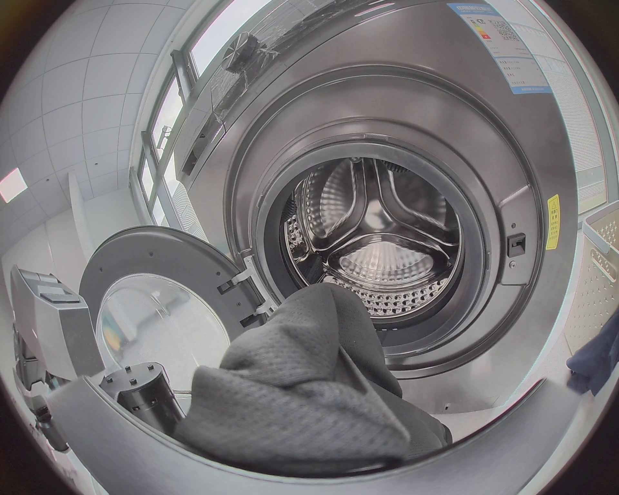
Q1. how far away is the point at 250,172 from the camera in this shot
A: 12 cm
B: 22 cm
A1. B: 22 cm

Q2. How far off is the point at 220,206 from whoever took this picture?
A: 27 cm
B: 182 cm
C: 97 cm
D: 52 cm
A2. A: 27 cm

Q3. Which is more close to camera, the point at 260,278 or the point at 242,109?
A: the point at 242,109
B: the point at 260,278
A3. A: the point at 242,109

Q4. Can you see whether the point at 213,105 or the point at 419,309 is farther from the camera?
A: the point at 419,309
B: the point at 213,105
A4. A: the point at 419,309

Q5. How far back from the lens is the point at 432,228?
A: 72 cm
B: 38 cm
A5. B: 38 cm

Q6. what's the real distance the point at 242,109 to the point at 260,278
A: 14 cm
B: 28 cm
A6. B: 28 cm

